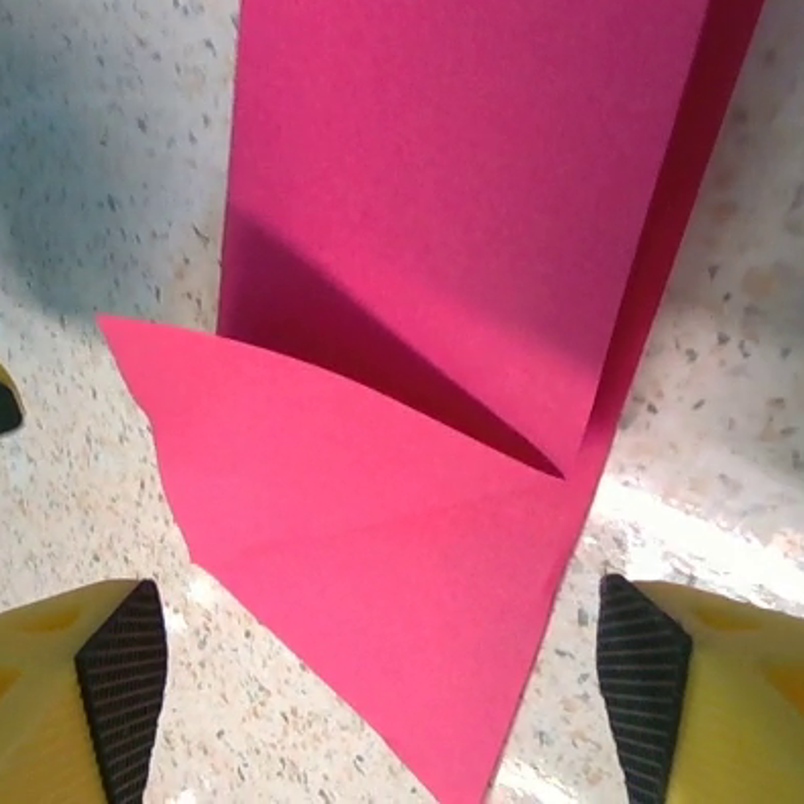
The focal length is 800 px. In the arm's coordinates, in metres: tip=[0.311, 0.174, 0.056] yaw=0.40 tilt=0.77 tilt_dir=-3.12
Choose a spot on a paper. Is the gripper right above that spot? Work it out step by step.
Paper: at (497, 25)
Where the gripper would land: (582, 493)
Error right in the picture ≈ -0.015 m
Error up in the picture ≈ 0.073 m
Picture right, in the arm's axes = (cos(yaw), sin(yaw)) = (cos(0.40), sin(0.40)) = (0.921, 0.389)
Picture up, in the arm's axes = (-sin(yaw), cos(yaw)) = (-0.389, 0.921)
Move = error right · picture right + error up · picture up = -0.015 · (0.921, 0.389) + 0.073 · (-0.389, 0.921) = (-0.042, 0.061) m
Goal = tip + move = (0.311, 0.174) + (-0.042, 0.061) = (0.269, 0.235) m
Distance to move = √((-0.042)² + 0.061²) = 0.074 m
Lined up (within 0.02 m)? 0.074 ≥ 0.02, so no
